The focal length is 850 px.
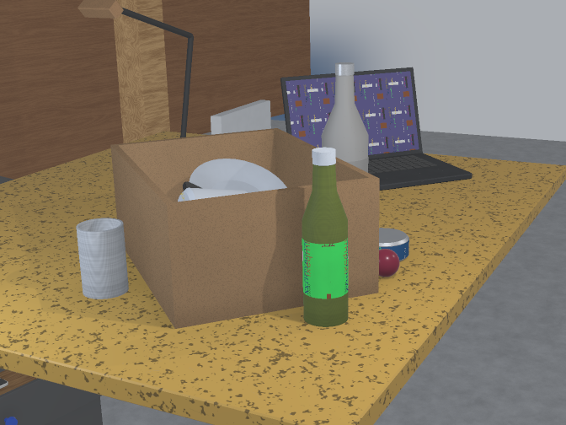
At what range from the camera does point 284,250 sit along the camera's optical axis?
115.7 cm

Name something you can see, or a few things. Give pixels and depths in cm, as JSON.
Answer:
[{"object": "bottle", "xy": [324, 246], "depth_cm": 109.0}, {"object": "mug", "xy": [103, 258], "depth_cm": 121.7}, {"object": "ball", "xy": [387, 262], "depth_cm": 126.5}]

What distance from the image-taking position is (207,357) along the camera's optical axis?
3.438 feet

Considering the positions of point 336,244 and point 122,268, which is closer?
point 336,244

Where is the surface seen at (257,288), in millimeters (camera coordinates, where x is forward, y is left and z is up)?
(1157, 35, -103)

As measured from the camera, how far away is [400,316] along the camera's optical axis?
1.15 m

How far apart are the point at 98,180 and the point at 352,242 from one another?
0.87 metres

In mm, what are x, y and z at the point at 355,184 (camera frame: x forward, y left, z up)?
(1169, -99, 39)

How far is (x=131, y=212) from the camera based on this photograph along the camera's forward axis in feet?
4.36

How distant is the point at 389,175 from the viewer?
71.60 inches

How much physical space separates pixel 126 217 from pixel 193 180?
12.3 centimetres

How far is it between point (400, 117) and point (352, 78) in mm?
663

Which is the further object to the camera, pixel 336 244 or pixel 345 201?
pixel 345 201

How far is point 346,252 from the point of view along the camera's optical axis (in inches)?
43.74

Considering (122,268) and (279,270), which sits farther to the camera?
(122,268)

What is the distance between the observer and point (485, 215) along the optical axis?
157.2 cm

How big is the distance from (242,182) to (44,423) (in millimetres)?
953

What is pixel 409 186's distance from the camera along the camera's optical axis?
177.5 centimetres
